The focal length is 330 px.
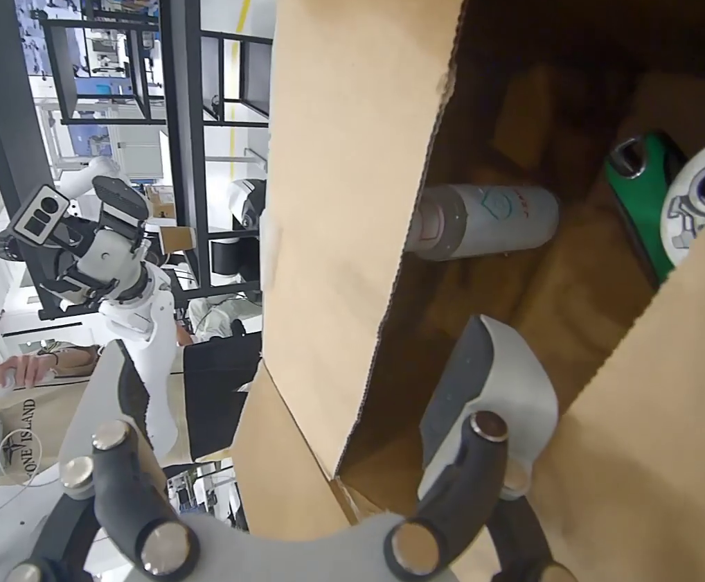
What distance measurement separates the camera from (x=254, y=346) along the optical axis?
1.003 metres

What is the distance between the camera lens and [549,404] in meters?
0.080

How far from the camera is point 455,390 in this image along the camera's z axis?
8.9cm

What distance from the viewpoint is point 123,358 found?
9.2 centimetres

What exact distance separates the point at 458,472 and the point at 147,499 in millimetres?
62

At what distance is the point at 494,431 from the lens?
0.242 ft

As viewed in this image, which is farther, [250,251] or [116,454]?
[250,251]

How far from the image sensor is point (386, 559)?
55mm

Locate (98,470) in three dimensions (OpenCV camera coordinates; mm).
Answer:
(-53, 38, 61)

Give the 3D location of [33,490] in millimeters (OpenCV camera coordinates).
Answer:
(-452, 287, 395)

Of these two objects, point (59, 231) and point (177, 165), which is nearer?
point (59, 231)

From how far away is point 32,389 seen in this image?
676mm

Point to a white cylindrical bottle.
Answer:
[487,221]

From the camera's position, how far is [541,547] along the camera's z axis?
0.071m

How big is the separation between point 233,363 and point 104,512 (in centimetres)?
96.3

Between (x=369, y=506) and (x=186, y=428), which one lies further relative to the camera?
(x=186, y=428)

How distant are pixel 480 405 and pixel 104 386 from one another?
0.319 ft

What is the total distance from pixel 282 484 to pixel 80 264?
30.4cm
